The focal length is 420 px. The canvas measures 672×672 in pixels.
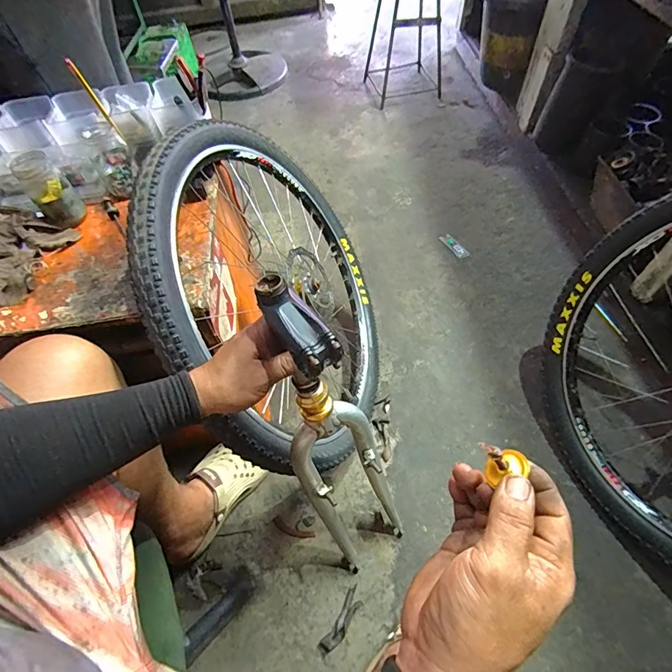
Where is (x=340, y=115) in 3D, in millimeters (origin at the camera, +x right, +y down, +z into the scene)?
(16, -889, 1705)

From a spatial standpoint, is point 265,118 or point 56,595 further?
point 265,118

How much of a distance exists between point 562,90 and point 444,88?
62.0cm

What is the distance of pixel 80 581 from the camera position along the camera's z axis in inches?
16.11

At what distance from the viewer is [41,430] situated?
0.394 m

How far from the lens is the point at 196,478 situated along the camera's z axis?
2.701 ft

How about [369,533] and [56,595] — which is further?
[369,533]

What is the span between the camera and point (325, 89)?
6.049 feet

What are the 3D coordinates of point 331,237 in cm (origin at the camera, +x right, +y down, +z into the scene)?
(-1.1, -23.6, 101.4)

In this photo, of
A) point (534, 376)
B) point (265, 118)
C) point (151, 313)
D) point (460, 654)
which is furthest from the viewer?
point (265, 118)

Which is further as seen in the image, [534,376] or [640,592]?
[534,376]

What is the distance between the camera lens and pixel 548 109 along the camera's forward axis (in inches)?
51.31

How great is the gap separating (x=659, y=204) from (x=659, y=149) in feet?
1.792

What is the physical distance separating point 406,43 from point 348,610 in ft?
7.122

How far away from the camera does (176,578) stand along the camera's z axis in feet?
2.659

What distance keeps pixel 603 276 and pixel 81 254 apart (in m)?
0.920

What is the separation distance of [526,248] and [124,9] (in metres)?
2.164

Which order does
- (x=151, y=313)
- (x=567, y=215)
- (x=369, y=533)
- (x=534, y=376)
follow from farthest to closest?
1. (x=567, y=215)
2. (x=534, y=376)
3. (x=369, y=533)
4. (x=151, y=313)

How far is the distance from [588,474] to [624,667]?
30.9cm

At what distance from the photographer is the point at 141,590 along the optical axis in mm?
524

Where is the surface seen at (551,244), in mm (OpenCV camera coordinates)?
(634, -269, 1241)

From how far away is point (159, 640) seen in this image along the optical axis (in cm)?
50.2

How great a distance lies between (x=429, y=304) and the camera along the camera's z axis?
45.13 inches
